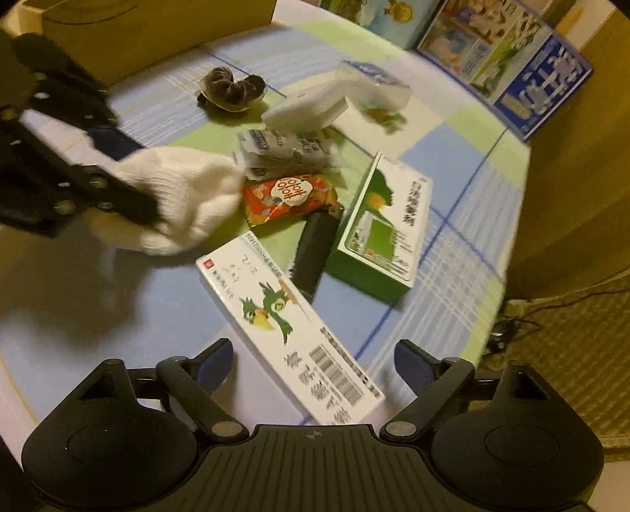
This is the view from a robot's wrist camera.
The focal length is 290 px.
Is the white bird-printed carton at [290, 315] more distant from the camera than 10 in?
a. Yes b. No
b. No
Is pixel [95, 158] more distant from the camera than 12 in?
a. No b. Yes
a. No
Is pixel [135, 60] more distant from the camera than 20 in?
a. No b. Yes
a. No
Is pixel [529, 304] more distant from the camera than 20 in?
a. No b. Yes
b. Yes
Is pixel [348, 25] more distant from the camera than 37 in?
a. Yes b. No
b. No
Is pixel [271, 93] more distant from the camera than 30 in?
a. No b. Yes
a. No
